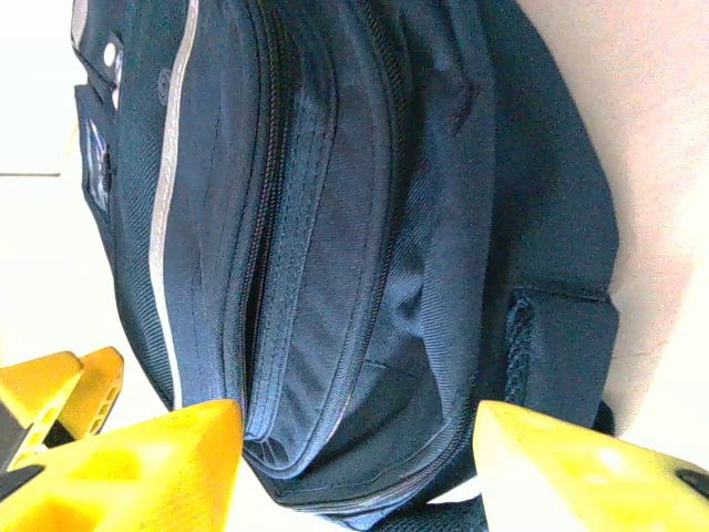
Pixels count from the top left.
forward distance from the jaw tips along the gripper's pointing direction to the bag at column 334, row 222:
5.9 cm
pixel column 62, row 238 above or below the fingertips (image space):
above
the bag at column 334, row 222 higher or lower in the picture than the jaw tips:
higher
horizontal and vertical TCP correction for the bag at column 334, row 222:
left 0.8 cm; up 2.3 cm
